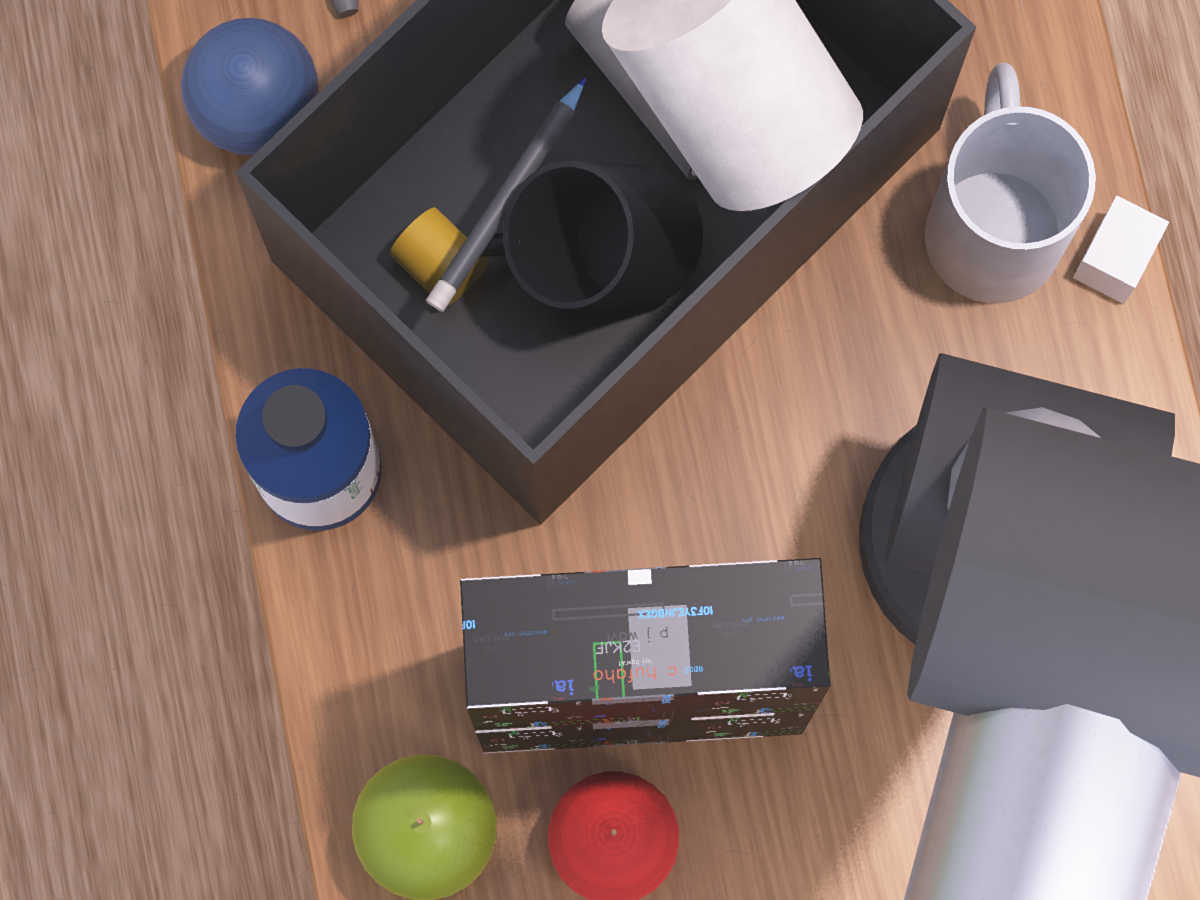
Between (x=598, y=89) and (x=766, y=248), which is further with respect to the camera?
(x=598, y=89)

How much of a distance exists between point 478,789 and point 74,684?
751 mm

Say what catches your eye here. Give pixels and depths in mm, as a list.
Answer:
- box [644, 654]: 1427 mm
- mug [1008, 198]: 1680 mm

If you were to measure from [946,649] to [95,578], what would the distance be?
4.348ft

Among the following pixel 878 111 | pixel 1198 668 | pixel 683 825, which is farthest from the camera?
pixel 683 825

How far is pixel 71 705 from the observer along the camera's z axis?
7.407 ft

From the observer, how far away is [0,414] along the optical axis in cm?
229.8

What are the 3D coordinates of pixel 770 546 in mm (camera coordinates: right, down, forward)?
(88, 50, 1649)

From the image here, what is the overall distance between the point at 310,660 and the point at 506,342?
0.195 m

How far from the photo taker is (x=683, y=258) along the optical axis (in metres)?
1.621

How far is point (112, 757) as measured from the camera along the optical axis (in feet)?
7.384

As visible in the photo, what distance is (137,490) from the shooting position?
228.7 cm

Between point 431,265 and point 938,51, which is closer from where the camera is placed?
point 938,51

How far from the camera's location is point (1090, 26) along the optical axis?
1703mm

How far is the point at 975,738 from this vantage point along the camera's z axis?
1.062 m

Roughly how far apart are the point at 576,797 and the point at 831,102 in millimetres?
364

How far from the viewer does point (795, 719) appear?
1.555m

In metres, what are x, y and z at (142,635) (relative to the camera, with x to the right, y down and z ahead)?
(-0.325, 0.132, 2.267)
